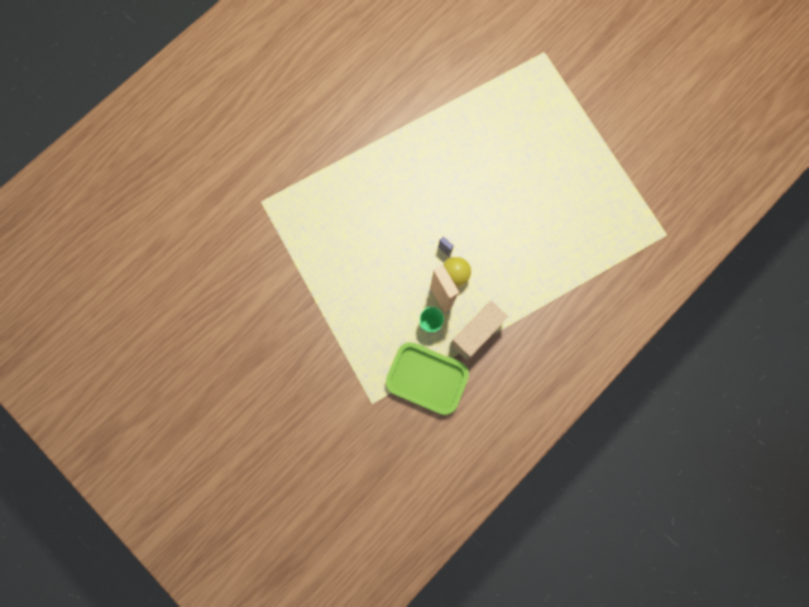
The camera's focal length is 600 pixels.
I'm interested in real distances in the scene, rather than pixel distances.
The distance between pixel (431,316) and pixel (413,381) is 12 cm.
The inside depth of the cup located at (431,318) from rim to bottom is 4 cm.
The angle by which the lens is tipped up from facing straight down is 10°.
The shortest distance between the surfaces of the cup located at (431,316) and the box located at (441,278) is 1 cm.
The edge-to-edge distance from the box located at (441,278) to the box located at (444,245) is 6 cm.
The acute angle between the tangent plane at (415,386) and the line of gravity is 90°.
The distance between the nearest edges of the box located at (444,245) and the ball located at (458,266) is 1 cm.
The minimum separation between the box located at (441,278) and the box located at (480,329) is 4 cm.
